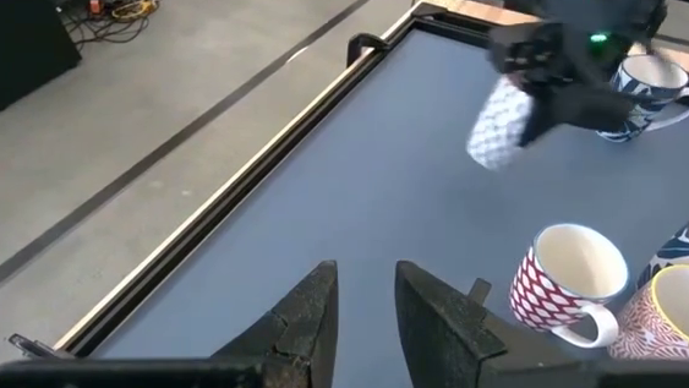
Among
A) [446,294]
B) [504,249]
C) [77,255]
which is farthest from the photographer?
[77,255]

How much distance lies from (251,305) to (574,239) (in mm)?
360

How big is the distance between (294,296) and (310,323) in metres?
0.013

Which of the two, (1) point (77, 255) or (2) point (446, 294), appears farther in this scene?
(1) point (77, 255)

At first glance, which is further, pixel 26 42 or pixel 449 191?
pixel 26 42

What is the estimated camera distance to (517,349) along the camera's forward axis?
0.200ft

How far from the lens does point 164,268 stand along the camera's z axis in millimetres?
477

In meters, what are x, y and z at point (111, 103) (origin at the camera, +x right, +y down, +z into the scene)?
(-1.278, -0.497, 2.138)

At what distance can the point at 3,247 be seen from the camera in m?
1.536

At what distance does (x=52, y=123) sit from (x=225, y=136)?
0.959 meters

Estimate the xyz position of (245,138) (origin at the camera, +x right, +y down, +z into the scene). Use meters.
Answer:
(-0.489, -0.269, 1.942)

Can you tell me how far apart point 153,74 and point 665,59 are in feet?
7.842

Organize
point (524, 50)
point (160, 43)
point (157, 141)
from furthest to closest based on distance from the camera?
point (160, 43) → point (157, 141) → point (524, 50)

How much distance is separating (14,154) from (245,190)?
1.986 m

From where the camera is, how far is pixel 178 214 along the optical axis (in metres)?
1.644

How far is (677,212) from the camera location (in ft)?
1.799

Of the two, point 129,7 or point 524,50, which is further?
point 129,7

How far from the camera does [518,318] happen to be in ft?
1.453

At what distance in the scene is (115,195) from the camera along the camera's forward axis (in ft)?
5.633

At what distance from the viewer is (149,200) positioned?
5.562 ft

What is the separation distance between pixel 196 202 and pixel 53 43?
1.457 meters

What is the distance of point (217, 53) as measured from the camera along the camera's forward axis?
244.7cm

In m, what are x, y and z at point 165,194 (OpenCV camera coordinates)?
(-0.788, 0.000, 1.716)
